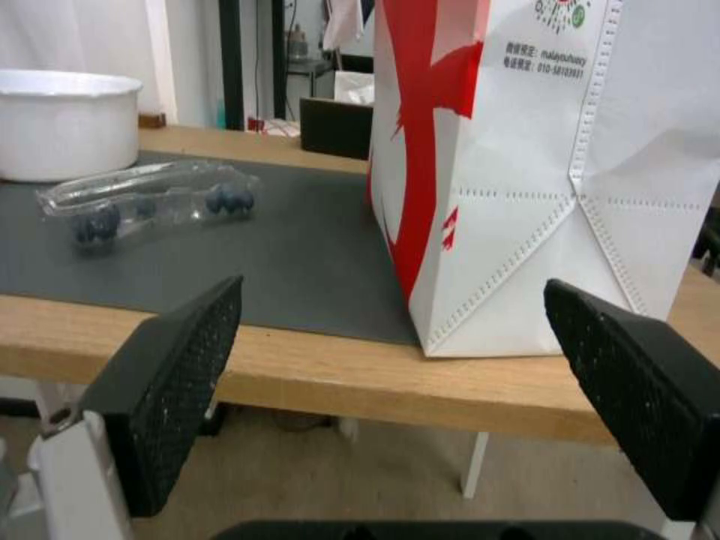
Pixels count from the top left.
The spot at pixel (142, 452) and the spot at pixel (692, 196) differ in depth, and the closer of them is the spot at pixel (142, 452).
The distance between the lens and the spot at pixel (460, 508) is 106.7 centimeters.
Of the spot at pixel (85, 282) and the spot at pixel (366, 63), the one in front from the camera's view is the spot at pixel (85, 282).
